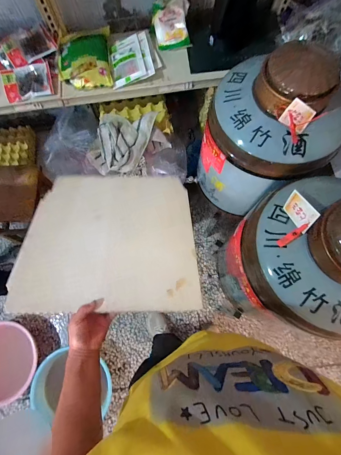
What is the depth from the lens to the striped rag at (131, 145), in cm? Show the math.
Opposite edges: (92, 146), (170, 146)
Real size across the line of sight ≈ 30.6 cm
Size in pixels = 170 − 92 = 78 px
Focal length ≈ 230 px
Depth = focal length × real size ÷ size in pixels = 230 × 30.6 ÷ 78 = 90.2 cm
